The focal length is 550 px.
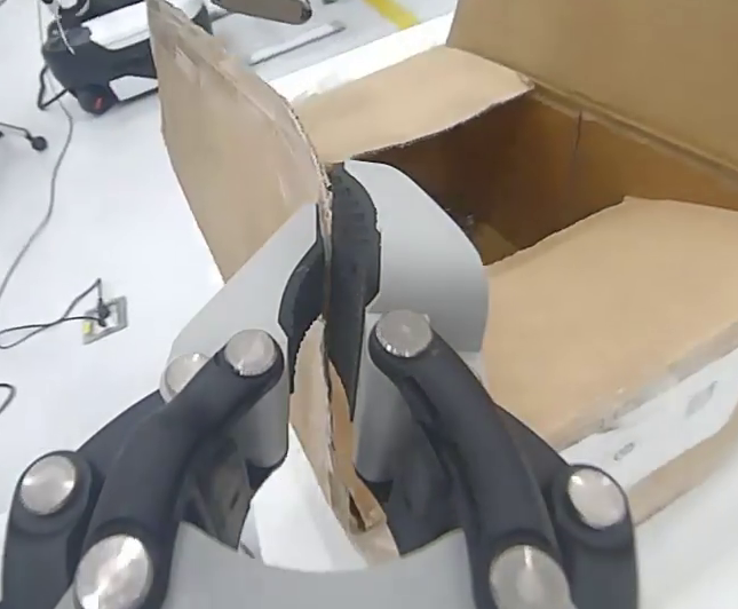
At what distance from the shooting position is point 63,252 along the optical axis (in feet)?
5.211

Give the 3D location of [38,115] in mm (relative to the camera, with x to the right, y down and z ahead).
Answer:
(-1432, -790, 2173)

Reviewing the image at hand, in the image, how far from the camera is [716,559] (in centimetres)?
32.4

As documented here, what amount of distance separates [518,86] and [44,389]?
130.4 centimetres

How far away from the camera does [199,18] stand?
2.080 meters

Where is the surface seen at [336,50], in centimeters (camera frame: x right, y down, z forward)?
(-14.1, -100.2, 208.6)

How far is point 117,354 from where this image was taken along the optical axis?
1.312 metres

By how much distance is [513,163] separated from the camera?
0.408m

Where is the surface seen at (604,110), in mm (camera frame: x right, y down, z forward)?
(136, -111, 313)

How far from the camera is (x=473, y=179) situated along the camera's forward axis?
0.454 m

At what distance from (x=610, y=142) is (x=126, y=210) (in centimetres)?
164.6

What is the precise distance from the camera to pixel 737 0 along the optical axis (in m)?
0.233

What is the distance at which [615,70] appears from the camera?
11.76 inches

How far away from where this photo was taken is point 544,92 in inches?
13.75
